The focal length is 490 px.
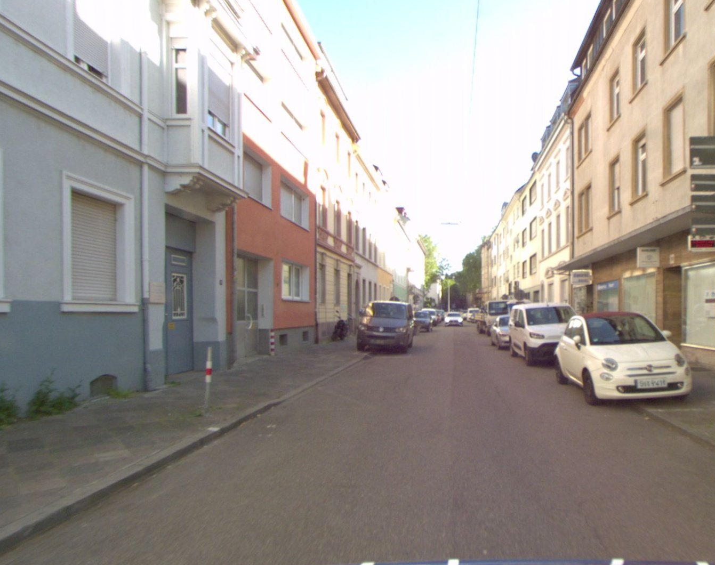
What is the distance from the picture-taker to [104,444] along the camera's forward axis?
6602 mm

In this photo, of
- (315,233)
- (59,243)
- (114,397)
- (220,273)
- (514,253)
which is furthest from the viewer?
(514,253)

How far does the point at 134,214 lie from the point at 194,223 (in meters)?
2.25

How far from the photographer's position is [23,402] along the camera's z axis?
24.5 ft

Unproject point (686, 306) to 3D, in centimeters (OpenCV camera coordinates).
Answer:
(937, 65, 1221)

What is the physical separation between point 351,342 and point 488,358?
877 cm

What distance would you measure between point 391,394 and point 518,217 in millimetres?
39467

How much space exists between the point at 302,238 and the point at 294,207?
1.19m

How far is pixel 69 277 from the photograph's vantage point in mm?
8672

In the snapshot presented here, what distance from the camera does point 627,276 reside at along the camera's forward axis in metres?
15.4

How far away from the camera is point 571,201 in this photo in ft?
78.2

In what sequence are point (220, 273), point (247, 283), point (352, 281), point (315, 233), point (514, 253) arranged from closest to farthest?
point (220, 273), point (247, 283), point (315, 233), point (352, 281), point (514, 253)

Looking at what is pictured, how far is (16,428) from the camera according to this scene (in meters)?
7.19

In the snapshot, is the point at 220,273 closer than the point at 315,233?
Yes

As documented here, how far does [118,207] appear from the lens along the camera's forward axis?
9566mm

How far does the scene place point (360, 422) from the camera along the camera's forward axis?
741 cm

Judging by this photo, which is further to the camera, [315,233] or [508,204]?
[508,204]

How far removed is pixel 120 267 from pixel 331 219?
14640 mm

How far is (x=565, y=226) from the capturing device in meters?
25.5

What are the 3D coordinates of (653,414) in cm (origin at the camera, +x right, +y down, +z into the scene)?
(435, 193, 630)

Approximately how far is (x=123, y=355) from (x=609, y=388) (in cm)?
826

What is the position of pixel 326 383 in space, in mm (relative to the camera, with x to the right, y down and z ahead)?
(-608, 2399, 11643)

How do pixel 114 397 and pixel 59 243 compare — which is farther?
pixel 114 397
